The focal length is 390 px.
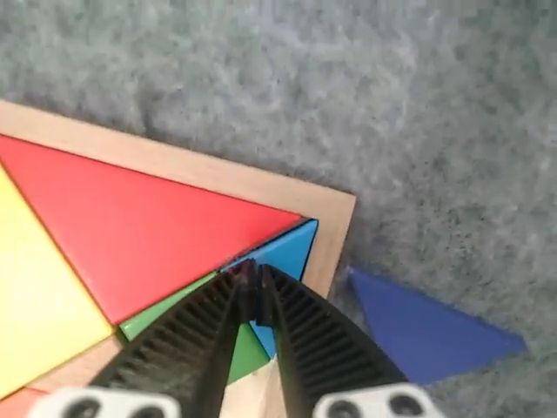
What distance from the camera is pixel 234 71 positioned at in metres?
0.123

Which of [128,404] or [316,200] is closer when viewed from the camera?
[128,404]

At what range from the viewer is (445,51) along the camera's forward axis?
12.2 cm

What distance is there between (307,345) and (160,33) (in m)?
0.099

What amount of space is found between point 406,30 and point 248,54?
0.049 metres

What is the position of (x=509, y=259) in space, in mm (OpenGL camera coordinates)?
(79, -18, -133)

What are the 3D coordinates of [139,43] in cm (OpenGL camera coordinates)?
(-4.1, 4.9, -12.1)

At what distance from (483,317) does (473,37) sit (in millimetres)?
92

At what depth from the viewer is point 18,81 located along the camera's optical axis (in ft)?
0.403

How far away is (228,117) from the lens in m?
0.125

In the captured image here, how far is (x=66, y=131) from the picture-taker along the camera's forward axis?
0.380 feet

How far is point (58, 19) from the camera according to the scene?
120mm

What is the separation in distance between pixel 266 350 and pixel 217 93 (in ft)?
0.273

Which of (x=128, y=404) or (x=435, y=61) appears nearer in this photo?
(x=128, y=404)

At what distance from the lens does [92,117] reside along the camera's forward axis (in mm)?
125

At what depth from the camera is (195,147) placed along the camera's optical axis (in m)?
0.127

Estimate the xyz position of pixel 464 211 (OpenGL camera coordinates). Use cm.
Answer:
(6.2, -0.2, -13.0)

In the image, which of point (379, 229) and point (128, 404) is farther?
point (379, 229)

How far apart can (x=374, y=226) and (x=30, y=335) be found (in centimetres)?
11.5

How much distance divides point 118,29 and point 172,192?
0.172 feet

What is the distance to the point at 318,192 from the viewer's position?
0.121 metres
